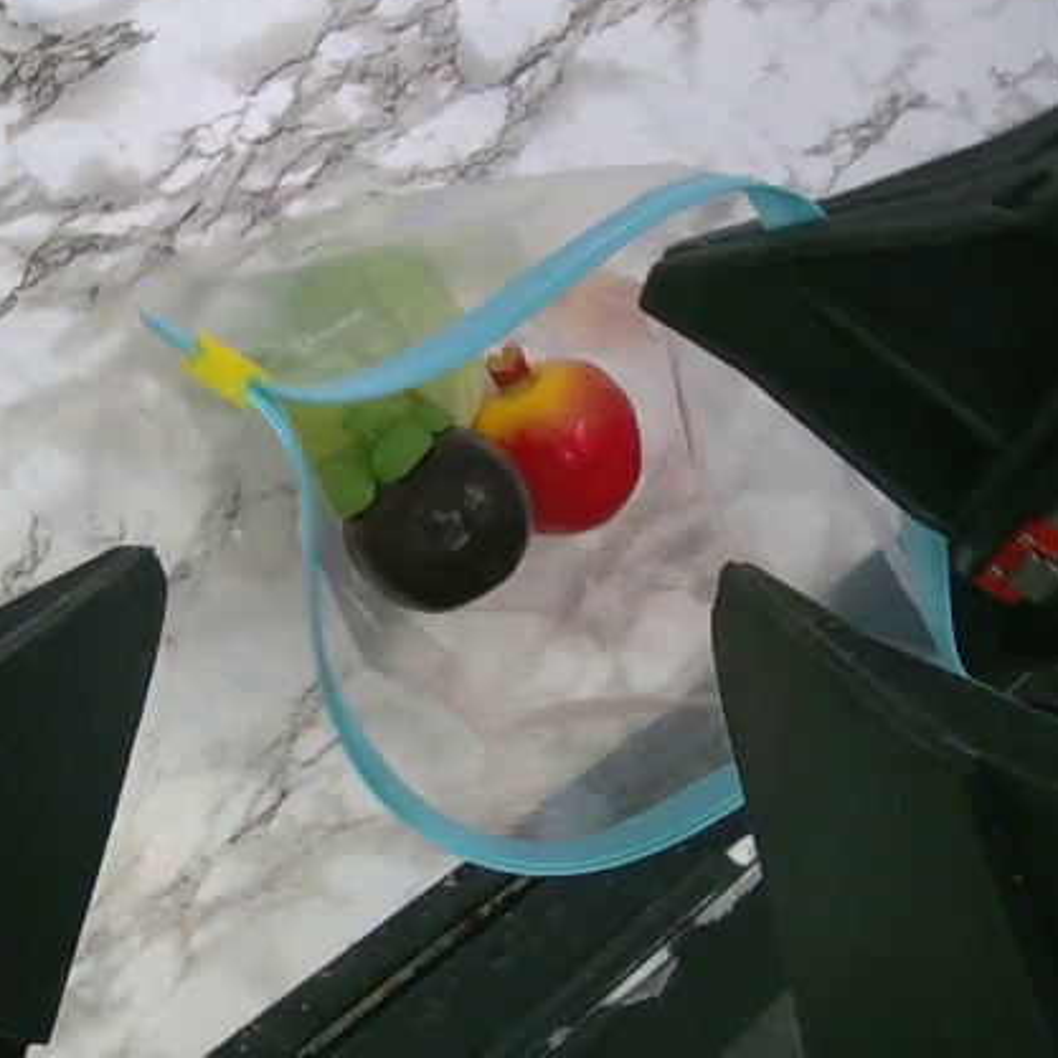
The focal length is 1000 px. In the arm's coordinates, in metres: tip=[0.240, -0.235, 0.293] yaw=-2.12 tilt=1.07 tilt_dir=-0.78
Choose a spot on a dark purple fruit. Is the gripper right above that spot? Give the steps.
Dark purple fruit: pixel (440, 521)
Spot straight below the gripper: (197, 599)
Offset right in the image ≈ 0.054 m
Offset up in the image ≈ 0.023 m
Image right, in the arm's axes = (cos(yaw), sin(yaw)) = (cos(-2.12), sin(-2.12)) = (-0.522, -0.853)
Image up, in the arm's axes = (-sin(yaw), cos(yaw)) = (0.853, -0.522)
Move = offset right × image right + offset up × image up = 0.054 × (-0.522, -0.853) + 0.023 × (0.853, -0.522) = (-0.009, -0.058) m
Target = tip + move = (0.240, -0.235) + (-0.009, -0.058) = (0.231, -0.293) m
Distance to move = √((-0.009)² + (-0.058)²) = 0.059 m
Lined up (within 0.02 m)? 0.059 ≥ 0.02, so no
